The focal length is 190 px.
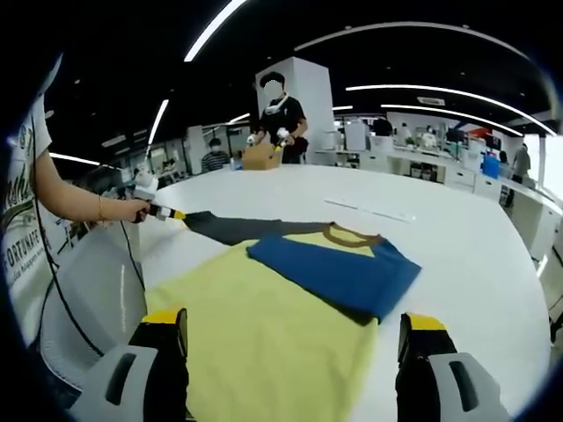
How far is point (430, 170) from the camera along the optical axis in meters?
3.49

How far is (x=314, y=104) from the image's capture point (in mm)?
2772

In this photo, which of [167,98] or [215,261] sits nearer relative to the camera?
[215,261]

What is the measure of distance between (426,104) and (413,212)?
623.0 centimetres

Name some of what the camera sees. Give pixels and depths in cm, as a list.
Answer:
- garment (264, 334): 20.0 cm

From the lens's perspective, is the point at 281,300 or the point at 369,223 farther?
the point at 369,223

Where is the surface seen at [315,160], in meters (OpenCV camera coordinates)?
(0.421, -1.094, 2.944)

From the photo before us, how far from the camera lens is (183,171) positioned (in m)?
4.89

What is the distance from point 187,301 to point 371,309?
277 mm

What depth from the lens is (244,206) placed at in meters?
0.66

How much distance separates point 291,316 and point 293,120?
61.32 inches

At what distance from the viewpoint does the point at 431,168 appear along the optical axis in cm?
344.1

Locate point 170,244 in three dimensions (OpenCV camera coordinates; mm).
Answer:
(-339, 52, 449)

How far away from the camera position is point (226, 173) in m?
1.46

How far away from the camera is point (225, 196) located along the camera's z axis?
2.640 ft

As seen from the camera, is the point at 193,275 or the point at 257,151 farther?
the point at 257,151

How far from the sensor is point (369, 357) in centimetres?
15.3

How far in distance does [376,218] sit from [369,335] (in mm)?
352
